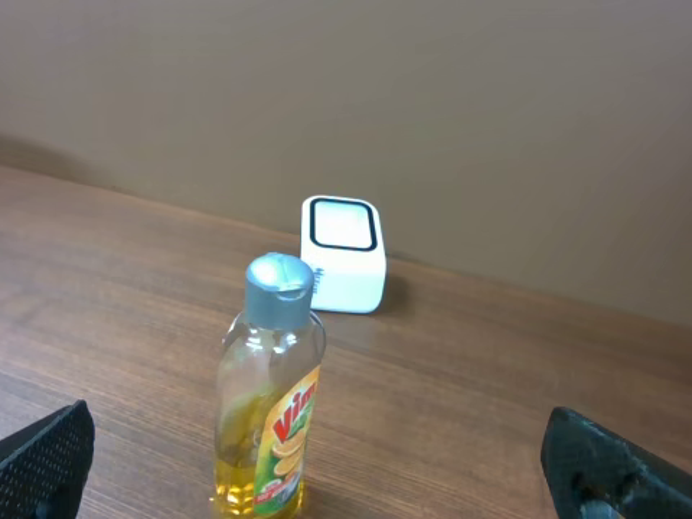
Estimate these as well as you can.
What's the depth of the spot at pixel <147, 260> in this frame in metres? A rough figure will do. Answer in JSON. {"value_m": 0.53}
how far past the spot at pixel <459, 365> is the spot at pixel <38, 237>, depth-wise
Answer in metres. A rough figure will do. Answer in JSON. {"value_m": 0.10}
Now determine: the spot at pixel <3, 237> or the spot at pixel <242, 495>, which is farther from the camera? Answer in JSON. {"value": "spot at pixel <3, 237>"}
Checking: how far is the spot at pixel <473, 257> from my camera right now in metres? A rough figure will do. Answer in JSON. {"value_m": 0.62}
Tell me if the spot at pixel <278, 82> is nearer to the camera than 0.32 metres. Answer in JSON. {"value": false}
